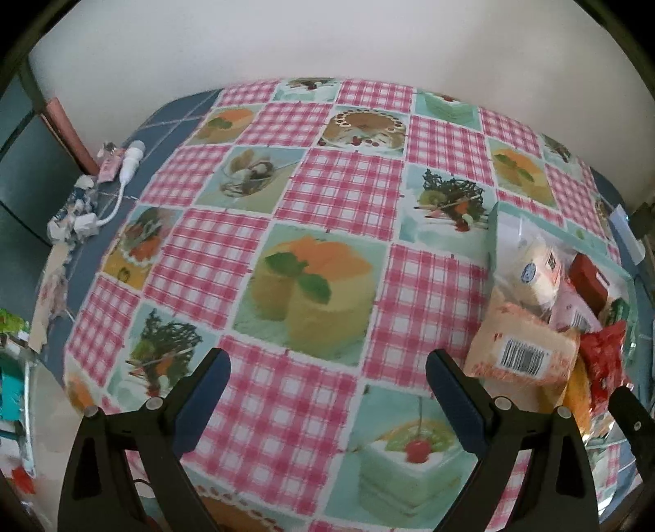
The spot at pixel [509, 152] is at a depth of 27.2 centimeters.
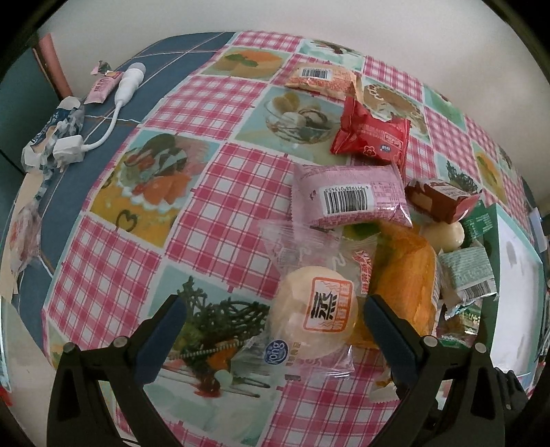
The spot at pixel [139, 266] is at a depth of 14.6 centimeters.
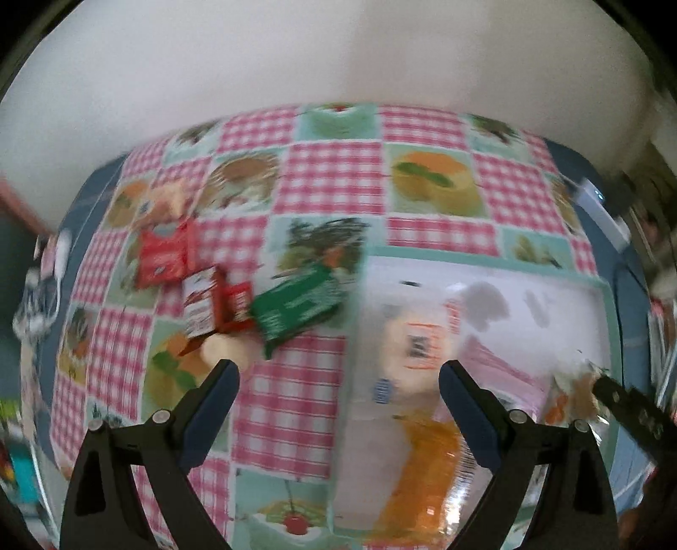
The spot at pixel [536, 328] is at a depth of 19.2 centimeters.
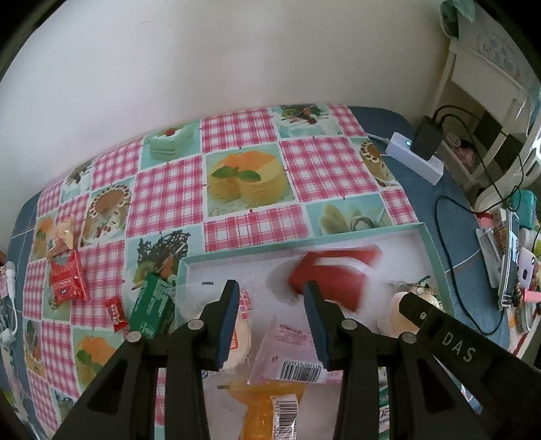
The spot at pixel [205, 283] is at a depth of 18.1 centimeters.
